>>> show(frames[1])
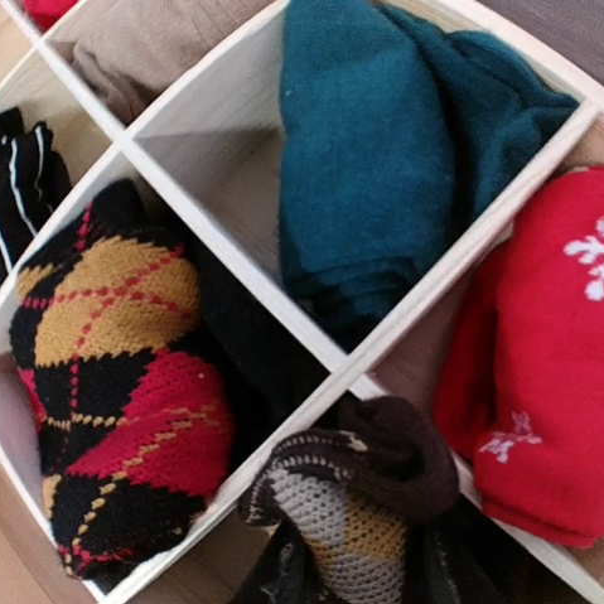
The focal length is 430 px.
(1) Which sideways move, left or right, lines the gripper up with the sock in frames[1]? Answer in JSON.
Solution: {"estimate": "left"}
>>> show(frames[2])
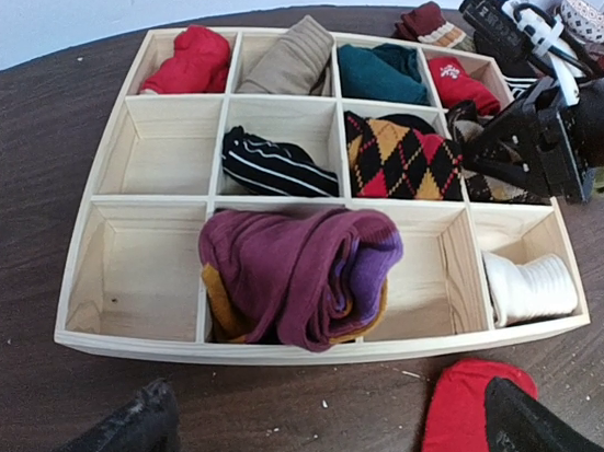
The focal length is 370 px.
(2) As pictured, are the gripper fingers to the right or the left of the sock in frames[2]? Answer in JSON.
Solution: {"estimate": "left"}
